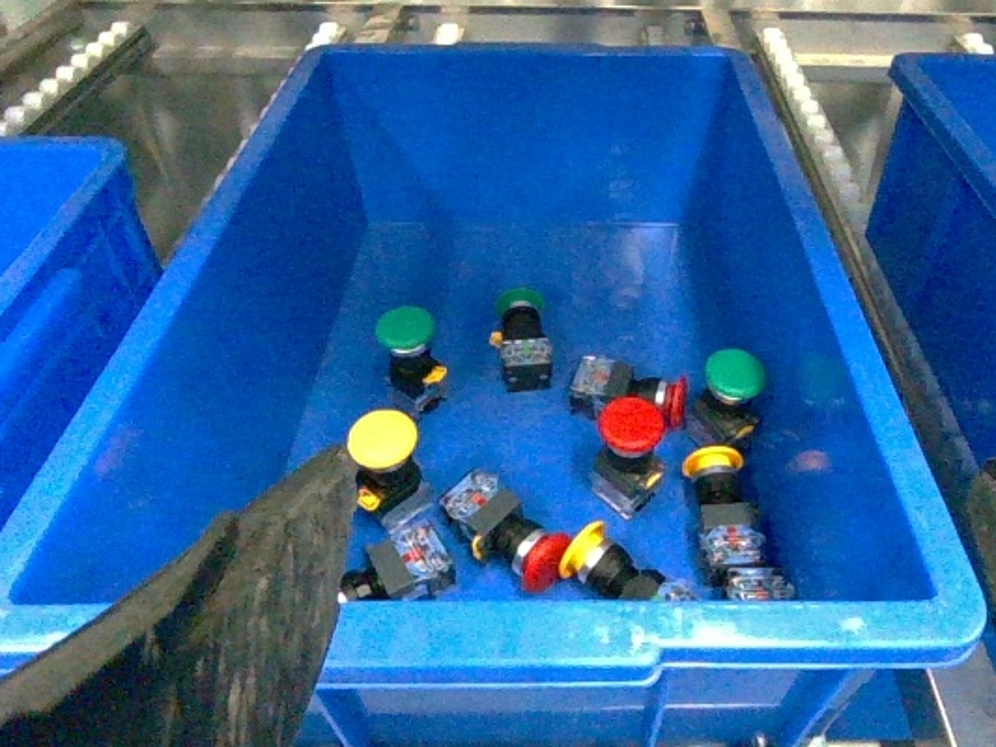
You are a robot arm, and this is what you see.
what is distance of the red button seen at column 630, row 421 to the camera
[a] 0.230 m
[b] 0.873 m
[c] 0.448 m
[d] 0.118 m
[c]
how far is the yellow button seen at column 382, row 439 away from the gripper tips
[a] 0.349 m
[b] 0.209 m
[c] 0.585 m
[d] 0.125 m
[a]
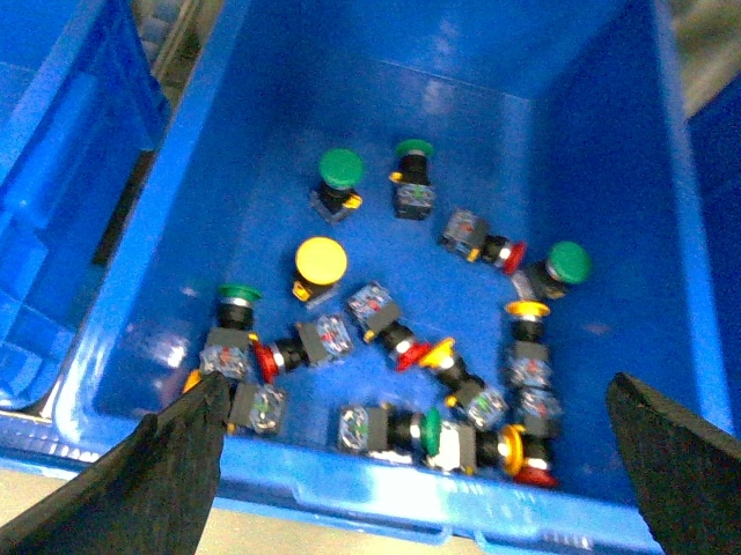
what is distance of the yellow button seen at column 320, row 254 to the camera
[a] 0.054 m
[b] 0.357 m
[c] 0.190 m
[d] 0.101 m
[b]
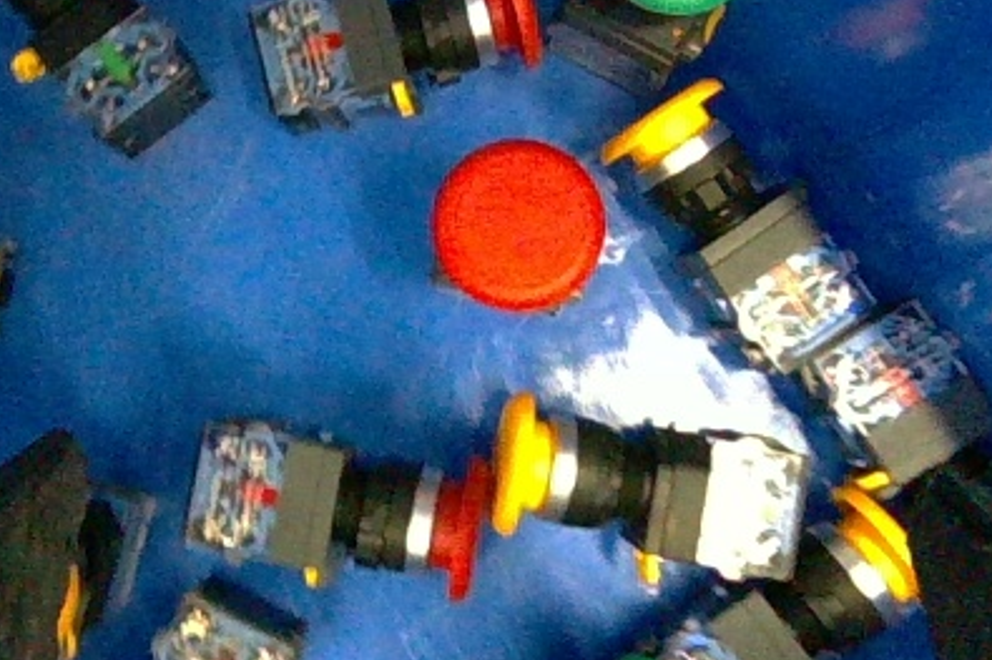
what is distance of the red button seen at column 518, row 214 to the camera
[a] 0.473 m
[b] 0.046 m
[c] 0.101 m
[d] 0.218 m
[d]
